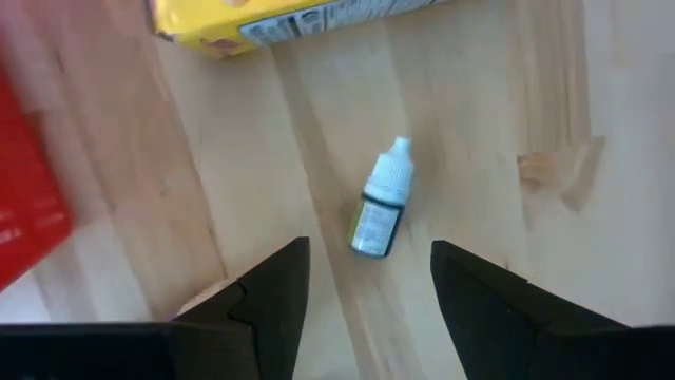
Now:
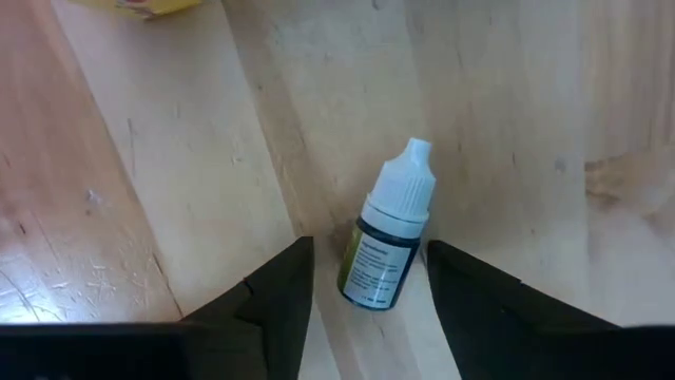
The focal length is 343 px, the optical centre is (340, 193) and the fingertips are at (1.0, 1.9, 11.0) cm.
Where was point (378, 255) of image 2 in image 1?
[376, 217]
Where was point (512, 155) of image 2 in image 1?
[467, 151]
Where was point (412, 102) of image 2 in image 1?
[397, 114]
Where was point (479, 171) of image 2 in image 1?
[445, 162]
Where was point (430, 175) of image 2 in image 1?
[410, 162]
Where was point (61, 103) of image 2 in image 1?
[155, 119]
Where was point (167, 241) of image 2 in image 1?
[220, 215]
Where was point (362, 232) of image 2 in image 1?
[364, 202]
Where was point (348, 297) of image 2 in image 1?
[354, 248]
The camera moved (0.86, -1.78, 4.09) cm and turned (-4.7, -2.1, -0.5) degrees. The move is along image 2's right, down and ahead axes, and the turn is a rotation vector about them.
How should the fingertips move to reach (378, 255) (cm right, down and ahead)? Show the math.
Same point in image 1: (376, 217)
Lens distortion: small
With the camera's turn undone = (376, 217) rotated by (4.7, 2.1, 0.5) degrees = (389, 189)
Shift in y = 189 - 255 = -66 px
Pixels from centre = 189 - 193 = -4 px
Depth = (focal length × move down - pixels from centre × move ahead) / shift = (343 × (-1.78) - (-4) × 4.09) / (-66) = (-610.54 - (-16.36)) / (-66) = -594.18 / (-66) = 9.0 cm
Right of the camera = (x - centre x) × depth / focal length = (378 - 340) × 9.0 / 343 = 1.0 cm
Down from the camera = (y - centre y) × depth / focal length = (255 - 193) × 9.0 / 343 = 1.6 cm
Offset = (right, down, depth) - fingertips = (1.0, 1.6, 9.0) - (1.0, 1.9, 11.0) = (0.0, -0.3, -2.0) cm
Would the fingertips close on that exact spot? yes
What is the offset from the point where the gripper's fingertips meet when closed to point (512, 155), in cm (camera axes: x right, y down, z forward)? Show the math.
Same point in image 1: (467, 151)
Lens distortion: small
With the camera's turn undone = (467, 151) rotated by (4.7, 2.1, 0.5) degrees = (484, 122)
Shift in y = 122 - 155 = -33 px
Pixels from centre = 122 - 193 = -71 px
Depth = (focal length × move down - pixels from centre × move ahead) / shift = (343 × (-1.78) - (-71) × 4.09) / (-33) = (-610.54 - (-290.39)) / (-33) = -320.15 / (-33) = 9.7 cm
Right of the camera = (x - centre x) × depth / focal length = (512 - 340) × 9.7 / 343 = 4.9 cm
Down from the camera = (y - centre y) × depth / focal length = (155 - 193) × 9.7 / 343 = -1.1 cm
Offset = (right, down, depth) - fingertips = (4.9, -1.1, 9.7) - (1.0, 1.9, 11.0) = (3.9, -3.0, -1.3) cm
Would the fingertips close on that exact spot? no
